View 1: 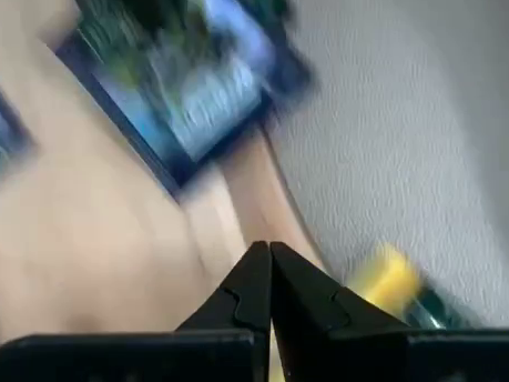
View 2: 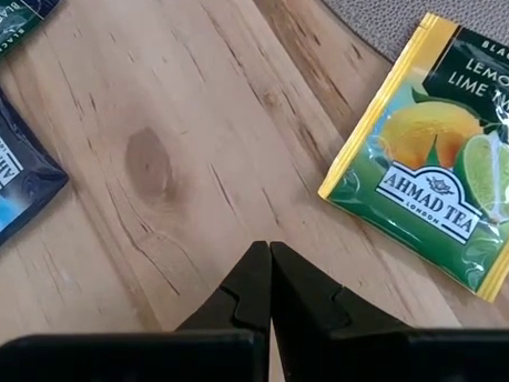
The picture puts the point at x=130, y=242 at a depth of 12.6 centimeters.
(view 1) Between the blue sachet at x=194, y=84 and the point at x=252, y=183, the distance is 4.4 centimeters.
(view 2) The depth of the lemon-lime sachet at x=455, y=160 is 11.9 centimeters.
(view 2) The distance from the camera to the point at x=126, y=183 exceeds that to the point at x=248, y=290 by 5.6 centimeters.
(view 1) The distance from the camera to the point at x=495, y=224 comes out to 12.6 centimeters.
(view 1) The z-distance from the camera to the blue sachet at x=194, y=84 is 13.6 centimeters.
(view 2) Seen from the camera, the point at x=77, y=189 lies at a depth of 13.0 centimeters.
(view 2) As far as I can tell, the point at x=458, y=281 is 11.5 centimeters from the camera.
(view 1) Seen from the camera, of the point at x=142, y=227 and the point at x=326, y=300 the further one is the point at x=142, y=227.
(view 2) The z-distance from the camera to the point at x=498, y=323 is 11.4 centimeters.
